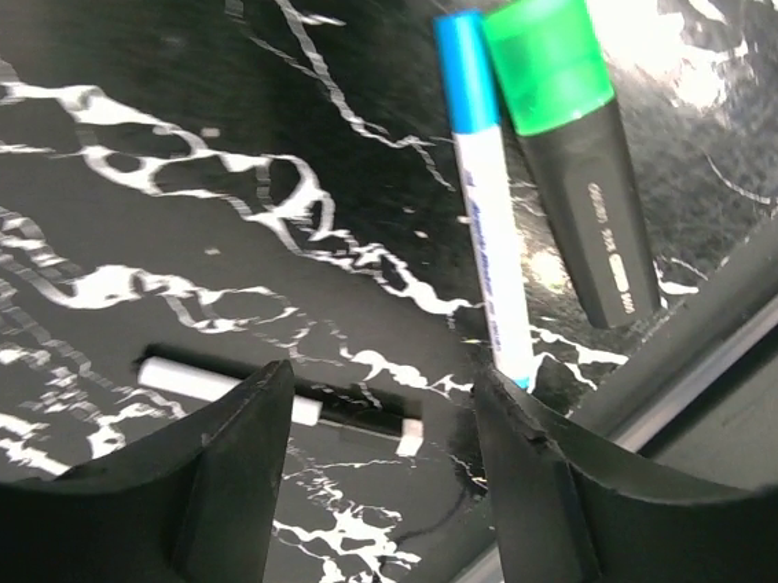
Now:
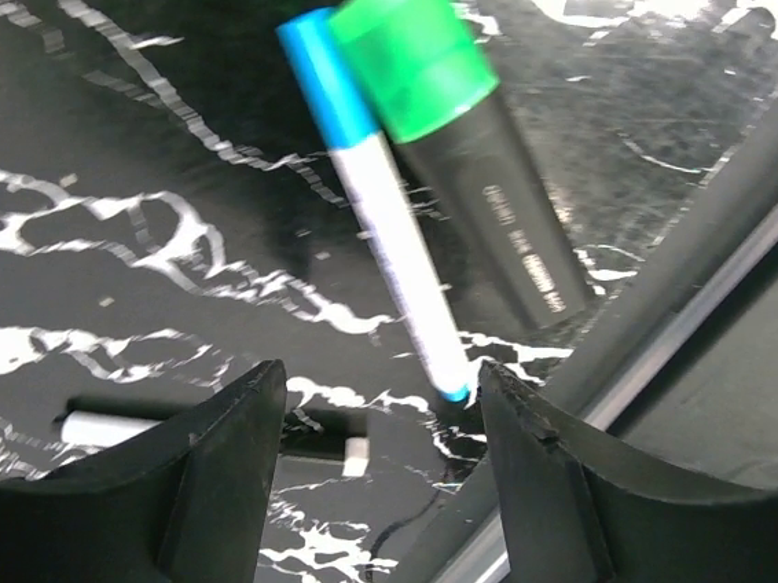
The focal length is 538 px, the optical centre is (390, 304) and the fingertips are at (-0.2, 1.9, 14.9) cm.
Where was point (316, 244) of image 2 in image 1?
[418, 223]
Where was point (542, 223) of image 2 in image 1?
[629, 227]
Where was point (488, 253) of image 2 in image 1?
[577, 248]
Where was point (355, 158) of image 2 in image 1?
[475, 145]
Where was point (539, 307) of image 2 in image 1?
[614, 306]
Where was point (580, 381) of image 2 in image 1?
[626, 393]
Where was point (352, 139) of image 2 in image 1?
[477, 126]
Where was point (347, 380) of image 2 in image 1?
[415, 359]
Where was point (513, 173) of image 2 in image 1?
[613, 177]
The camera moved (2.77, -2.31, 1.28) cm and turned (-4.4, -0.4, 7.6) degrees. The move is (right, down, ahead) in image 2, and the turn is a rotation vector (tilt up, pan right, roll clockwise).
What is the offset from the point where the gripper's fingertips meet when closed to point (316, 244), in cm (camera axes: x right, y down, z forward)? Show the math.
In image 1: (418, 223)
Lens distortion: small
Without the rotation = (418, 223) rotated by (4.4, 0.4, -7.6) degrees = (408, 177)
Parallax in x = 408 − 316 = 92 px
Pixels from centre = 408 − 390 = 18 px
Depth = (focal length × move right − pixels from centre × move ahead) ÷ parallax = (538 × 2.77 − 18 × 1.28) ÷ 92 = (1490.26 − 23.04) ÷ 92 = 1467.22 ÷ 92 = 15.9 cm
Right of the camera = (x − centre x) × depth ÷ focal length = (316 − 390) × 15.9 ÷ 538 = -2.2 cm
Down from the camera = (y − centre y) × depth ÷ focal length = (244 − 304) × 15.9 ÷ 538 = -1.8 cm
Offset = (right, down, depth) − fingertips = (-2.2, -1.8, 15.9) − (-0.2, 1.9, 14.9) = (-2.0, -3.7, 1.0) cm
Is that point where the fingertips would close? no
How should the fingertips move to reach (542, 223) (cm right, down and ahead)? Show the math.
In image 1: (629, 227)
Lens distortion: small
Without the rotation = (629, 227) rotated by (4.4, 0.4, -7.6) degrees = (622, 152)
Parallax in x = 622 − 542 = 80 px
Pixels from centre = 622 − 390 = 232 px
Depth = (focal length × move right − pixels from centre × move ahead) ÷ parallax = (538 × 2.77 − 232 × 1.28) ÷ 80 = (1490.26 − 296.96) ÷ 80 = 1193.3 ÷ 80 = 14.9 cm
Right of the camera = (x − centre x) × depth ÷ focal length = (542 − 390) × 14.9 ÷ 538 = 4.2 cm
Down from the camera = (y − centre y) × depth ÷ focal length = (223 − 304) × 14.9 ÷ 538 = -2.2 cm
Offset = (right, down, depth) − fingertips = (4.2, -2.2, 14.9) − (-0.2, 1.9, 14.9) = (4.4, -4.1, 0.0) cm
Is that point where the fingertips would close? no
